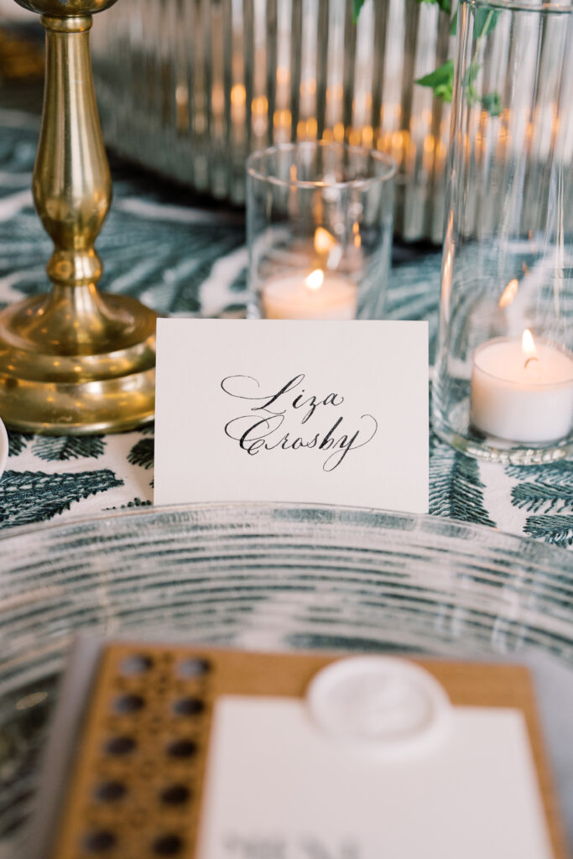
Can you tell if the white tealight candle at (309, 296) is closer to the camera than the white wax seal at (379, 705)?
nope

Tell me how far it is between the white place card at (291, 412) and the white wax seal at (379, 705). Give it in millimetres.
137 mm

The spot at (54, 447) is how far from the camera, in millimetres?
499 mm

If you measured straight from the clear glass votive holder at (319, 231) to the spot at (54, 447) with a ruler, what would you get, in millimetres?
140 mm

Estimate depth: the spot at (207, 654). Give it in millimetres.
354 mm

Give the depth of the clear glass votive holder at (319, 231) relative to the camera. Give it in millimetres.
563 mm

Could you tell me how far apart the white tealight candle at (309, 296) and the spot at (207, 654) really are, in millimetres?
222 mm

